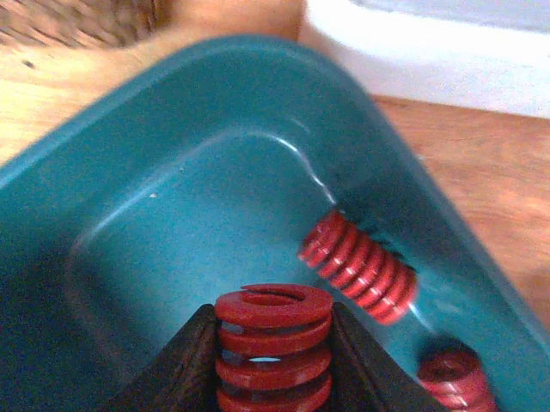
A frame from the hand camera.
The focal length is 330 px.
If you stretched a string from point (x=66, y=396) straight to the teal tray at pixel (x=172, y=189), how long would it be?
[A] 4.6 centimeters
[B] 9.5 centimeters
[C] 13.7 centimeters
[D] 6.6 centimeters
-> [B]
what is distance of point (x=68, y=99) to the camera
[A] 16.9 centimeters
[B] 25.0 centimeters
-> [A]
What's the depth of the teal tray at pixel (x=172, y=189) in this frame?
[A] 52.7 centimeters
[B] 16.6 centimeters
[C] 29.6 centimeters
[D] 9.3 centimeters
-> [B]
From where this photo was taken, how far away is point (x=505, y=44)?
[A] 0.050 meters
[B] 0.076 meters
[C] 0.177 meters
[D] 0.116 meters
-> [D]
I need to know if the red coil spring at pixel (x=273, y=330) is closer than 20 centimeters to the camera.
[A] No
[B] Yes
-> [B]
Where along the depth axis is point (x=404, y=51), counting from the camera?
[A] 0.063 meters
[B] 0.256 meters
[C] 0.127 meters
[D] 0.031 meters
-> [C]
